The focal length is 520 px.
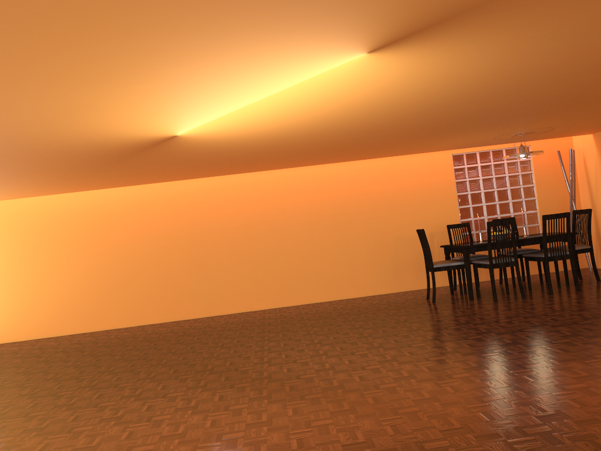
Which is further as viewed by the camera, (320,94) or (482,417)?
(320,94)

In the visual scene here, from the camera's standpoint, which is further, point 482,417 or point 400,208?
point 400,208

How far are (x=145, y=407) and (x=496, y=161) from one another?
556 cm

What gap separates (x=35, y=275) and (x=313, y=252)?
11.5 ft

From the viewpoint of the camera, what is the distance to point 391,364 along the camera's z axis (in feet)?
11.0

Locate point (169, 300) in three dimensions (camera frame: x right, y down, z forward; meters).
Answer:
(-1.66, 0.96, 6.60)

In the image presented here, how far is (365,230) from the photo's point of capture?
678 cm

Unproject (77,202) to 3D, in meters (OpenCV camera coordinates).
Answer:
(-2.82, -0.29, 6.56)

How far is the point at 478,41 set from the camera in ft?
8.21

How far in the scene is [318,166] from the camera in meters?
6.76

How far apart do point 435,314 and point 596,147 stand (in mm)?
3442

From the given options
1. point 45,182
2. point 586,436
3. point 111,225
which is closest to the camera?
point 586,436

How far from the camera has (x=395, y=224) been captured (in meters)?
6.81

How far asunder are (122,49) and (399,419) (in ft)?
6.56

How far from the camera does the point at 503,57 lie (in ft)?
9.22

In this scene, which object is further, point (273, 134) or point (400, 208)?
point (400, 208)

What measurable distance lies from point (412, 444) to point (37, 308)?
577 cm

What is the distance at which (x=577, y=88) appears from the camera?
3.80 m

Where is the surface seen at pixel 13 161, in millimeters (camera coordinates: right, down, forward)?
(-2185, -489, 3958)

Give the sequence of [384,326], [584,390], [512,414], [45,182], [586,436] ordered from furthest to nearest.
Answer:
[45,182] > [384,326] > [584,390] > [512,414] > [586,436]

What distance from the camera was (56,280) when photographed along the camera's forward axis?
6525mm

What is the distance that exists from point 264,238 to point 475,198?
9.29 ft

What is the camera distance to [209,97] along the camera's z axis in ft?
9.47
